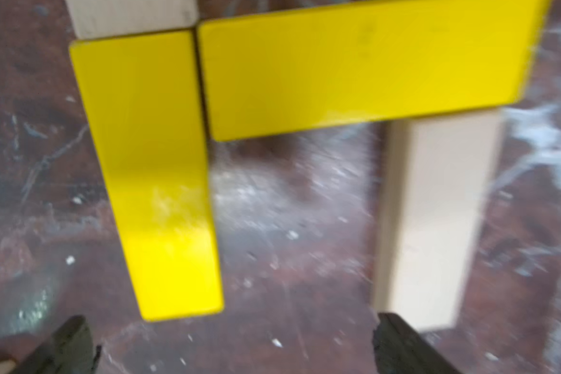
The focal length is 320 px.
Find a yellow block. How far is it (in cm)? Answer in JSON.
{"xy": [428, 53], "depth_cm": 8.6}
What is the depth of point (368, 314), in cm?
14.8
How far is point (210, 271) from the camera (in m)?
0.109
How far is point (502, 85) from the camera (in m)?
0.092
